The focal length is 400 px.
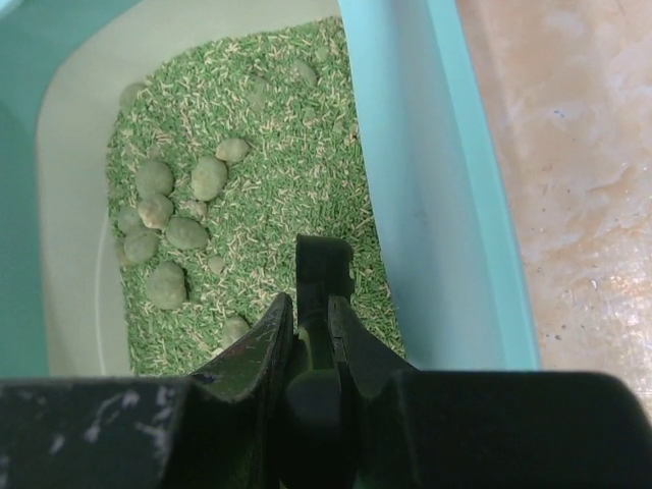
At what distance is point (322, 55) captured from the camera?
293 mm

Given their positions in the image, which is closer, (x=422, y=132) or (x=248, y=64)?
(x=422, y=132)

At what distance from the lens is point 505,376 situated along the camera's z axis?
0.035 meters

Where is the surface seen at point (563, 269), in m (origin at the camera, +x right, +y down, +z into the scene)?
(0.149, 0.014, 0.248)

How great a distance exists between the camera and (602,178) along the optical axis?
0.241m

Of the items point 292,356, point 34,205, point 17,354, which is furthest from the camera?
point 34,205

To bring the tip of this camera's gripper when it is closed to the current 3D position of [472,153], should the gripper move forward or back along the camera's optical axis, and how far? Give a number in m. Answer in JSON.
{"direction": "forward", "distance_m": 0.034}

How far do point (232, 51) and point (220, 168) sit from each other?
9.2 centimetres

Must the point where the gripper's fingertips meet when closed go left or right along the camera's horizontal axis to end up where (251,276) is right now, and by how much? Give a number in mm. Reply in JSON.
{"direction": "left", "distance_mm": 55}

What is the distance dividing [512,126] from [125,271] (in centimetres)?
32.8

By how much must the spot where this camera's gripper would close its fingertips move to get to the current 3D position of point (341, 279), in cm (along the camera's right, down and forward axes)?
(1.1, -0.6, 3.4)

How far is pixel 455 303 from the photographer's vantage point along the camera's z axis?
140 millimetres

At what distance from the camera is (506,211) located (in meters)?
0.178

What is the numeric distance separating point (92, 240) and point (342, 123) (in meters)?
0.235

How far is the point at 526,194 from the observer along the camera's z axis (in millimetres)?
257

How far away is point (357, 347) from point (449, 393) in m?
0.061

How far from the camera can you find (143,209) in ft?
1.014

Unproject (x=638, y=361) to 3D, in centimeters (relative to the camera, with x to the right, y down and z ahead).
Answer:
(18.4, 6.7, 23.2)

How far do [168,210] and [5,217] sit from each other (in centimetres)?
10.7

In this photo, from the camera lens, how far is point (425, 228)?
13.3 cm

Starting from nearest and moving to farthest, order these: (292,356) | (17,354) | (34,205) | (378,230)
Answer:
(292,356) → (378,230) → (17,354) → (34,205)

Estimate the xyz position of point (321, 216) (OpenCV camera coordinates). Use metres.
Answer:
(-0.003, -0.023, 0.291)

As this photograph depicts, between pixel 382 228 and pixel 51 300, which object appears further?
pixel 51 300

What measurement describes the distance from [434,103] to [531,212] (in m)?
0.132

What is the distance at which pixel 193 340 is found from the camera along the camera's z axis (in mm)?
335

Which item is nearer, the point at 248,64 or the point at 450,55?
the point at 450,55

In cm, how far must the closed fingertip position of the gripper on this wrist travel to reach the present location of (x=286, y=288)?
15.7
